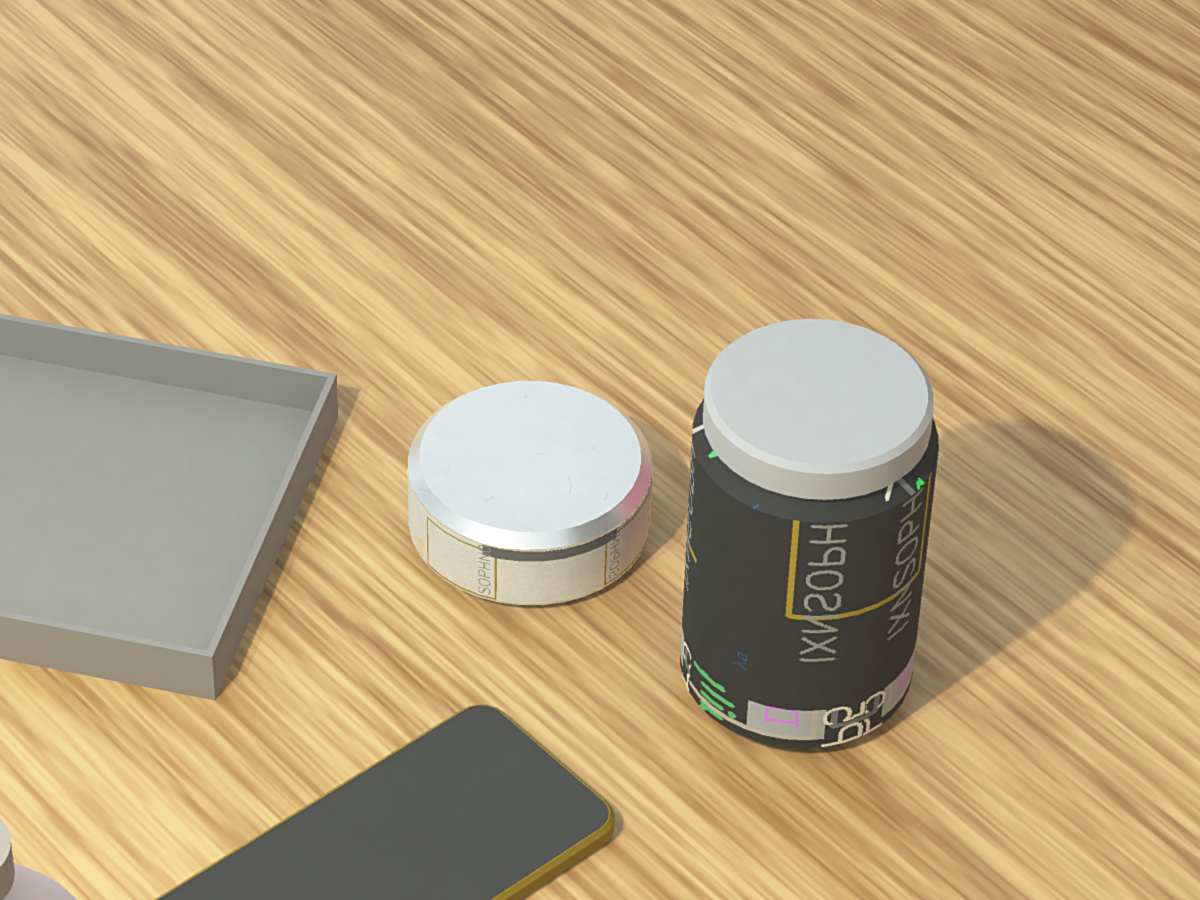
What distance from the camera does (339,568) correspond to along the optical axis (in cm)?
128.5

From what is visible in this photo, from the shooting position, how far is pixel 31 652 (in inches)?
48.95

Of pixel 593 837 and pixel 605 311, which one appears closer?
pixel 593 837

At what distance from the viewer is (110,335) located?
1339 mm

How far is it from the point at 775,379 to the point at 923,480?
5.7 centimetres

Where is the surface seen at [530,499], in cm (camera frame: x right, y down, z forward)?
(-2.4, 1.7, 126.2)

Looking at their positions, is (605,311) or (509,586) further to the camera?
(605,311)

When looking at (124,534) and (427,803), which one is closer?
(427,803)

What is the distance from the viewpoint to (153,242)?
1.411 metres

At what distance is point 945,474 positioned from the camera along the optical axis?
1327 mm

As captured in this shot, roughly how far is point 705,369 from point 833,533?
222 mm

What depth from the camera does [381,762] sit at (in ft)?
3.963

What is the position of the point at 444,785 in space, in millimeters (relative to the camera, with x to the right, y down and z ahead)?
(-51, 109, 1201)

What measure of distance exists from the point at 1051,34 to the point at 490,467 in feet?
1.242

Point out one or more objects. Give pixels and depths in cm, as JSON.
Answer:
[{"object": "can", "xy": [529, 492], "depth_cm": 126.4}]

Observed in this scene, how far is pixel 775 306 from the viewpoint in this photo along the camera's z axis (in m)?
1.392

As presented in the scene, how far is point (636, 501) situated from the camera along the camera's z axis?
126.7 centimetres

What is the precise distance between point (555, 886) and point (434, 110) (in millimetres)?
406
